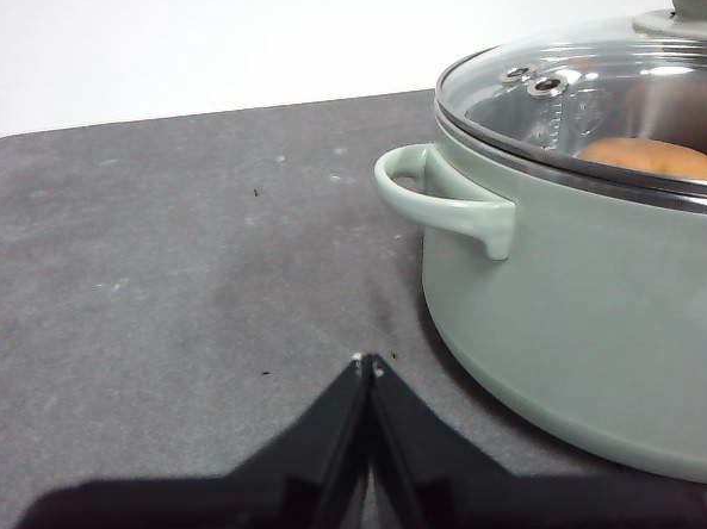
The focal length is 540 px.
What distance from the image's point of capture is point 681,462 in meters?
0.20

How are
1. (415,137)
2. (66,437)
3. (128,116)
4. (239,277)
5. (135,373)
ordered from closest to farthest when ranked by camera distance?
(66,437), (135,373), (239,277), (415,137), (128,116)

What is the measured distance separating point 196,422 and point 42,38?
0.58 metres

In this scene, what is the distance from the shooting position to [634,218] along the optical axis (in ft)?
0.55

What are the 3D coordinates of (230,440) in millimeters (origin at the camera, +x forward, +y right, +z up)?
(264, -59, -85)

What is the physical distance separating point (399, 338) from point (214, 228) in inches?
8.20

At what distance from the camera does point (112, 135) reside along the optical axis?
67.2 centimetres

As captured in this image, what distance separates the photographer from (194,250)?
422mm

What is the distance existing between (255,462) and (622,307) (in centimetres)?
14.4

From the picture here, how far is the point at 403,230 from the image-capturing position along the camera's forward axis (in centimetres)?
43.0

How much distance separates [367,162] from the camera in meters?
0.56

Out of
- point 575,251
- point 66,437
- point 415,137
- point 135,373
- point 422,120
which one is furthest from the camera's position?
point 422,120

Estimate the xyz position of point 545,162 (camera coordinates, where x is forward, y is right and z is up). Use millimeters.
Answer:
(184, 66, 35)

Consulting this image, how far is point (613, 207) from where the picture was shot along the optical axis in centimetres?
16.9

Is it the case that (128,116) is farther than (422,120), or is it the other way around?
(128,116)

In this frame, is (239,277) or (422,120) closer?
(239,277)

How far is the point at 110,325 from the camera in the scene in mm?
346

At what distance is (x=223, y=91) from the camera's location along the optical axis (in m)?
0.72

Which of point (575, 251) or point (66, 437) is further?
point (66, 437)

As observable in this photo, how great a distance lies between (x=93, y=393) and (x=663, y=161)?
31.7 centimetres

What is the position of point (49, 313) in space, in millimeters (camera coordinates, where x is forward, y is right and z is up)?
(361, -199, -32)

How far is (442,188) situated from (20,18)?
631 mm

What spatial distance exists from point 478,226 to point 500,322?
0.05 m
